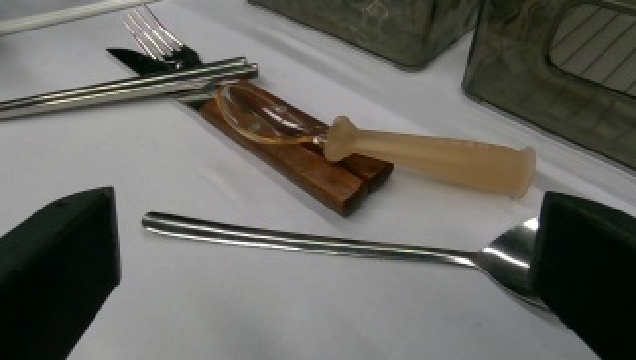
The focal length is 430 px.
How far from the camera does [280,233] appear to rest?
0.17 meters

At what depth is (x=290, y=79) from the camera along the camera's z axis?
23.5cm

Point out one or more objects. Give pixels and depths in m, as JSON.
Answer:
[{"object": "amber plastic spoon", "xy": [424, 156], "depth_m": 0.172}, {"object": "metal spoon", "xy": [306, 240], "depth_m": 0.168}]

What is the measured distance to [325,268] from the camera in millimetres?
160

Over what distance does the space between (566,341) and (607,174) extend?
0.08 m

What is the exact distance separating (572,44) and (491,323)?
0.17m

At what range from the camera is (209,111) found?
0.21 m

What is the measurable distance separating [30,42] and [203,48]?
0.14m

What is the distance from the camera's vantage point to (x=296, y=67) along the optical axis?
0.795ft

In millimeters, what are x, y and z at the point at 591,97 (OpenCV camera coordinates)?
(108, -33, 178)

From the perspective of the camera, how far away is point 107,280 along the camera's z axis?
0.266 ft

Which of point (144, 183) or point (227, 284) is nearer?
point (227, 284)

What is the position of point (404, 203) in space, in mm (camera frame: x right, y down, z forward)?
(35, 9, 178)

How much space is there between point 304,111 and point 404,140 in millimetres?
63

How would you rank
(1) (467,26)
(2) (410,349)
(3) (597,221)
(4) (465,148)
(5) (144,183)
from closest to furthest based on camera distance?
(3) (597,221) < (2) (410,349) < (4) (465,148) < (5) (144,183) < (1) (467,26)

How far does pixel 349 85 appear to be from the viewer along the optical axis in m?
0.23

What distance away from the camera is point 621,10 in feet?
0.50

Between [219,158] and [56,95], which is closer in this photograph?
[219,158]
